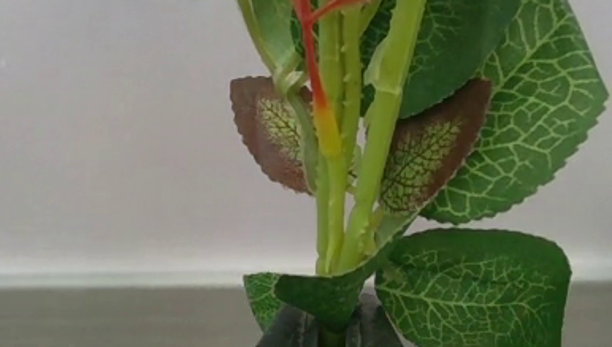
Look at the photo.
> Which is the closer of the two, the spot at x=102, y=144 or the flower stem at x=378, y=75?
flower stem at x=378, y=75
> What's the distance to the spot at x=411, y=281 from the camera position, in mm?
129
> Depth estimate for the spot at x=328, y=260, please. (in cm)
12
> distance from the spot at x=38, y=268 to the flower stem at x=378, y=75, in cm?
64
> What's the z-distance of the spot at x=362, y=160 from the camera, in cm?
12
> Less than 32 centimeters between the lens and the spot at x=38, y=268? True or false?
false
